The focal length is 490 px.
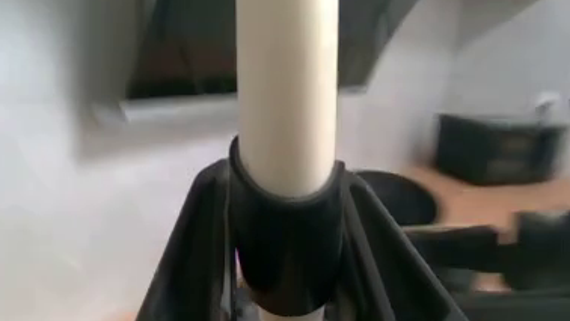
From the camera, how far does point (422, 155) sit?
187.6cm

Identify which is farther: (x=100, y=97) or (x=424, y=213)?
(x=424, y=213)

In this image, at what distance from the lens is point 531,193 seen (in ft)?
5.393

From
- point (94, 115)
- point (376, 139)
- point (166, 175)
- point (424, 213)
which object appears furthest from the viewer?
point (376, 139)

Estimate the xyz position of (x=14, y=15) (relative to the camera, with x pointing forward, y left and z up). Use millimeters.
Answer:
(511, 289, 155)

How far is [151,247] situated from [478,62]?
148.6cm

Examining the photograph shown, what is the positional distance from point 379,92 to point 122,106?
97.2cm

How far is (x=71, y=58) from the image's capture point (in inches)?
22.93

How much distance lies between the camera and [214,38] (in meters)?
0.634

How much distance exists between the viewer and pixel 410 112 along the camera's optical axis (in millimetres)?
1679

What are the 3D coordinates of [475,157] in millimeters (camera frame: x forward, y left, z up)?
(1699, -633, 7)

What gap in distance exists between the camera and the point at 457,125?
1.775 metres

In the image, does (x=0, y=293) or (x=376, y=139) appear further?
(x=376, y=139)

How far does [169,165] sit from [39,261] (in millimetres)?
256

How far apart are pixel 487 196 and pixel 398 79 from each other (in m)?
0.466

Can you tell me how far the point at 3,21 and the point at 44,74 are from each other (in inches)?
2.82

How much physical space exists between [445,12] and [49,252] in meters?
1.509

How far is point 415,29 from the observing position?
1.530m

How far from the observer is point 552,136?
5.604ft

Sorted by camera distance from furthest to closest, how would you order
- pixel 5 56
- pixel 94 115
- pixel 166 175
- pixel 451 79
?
1. pixel 451 79
2. pixel 166 175
3. pixel 94 115
4. pixel 5 56

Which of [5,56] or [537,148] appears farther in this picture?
[537,148]

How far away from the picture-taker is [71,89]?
0.590m

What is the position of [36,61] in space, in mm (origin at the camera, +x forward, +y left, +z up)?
(543, 282, 113)
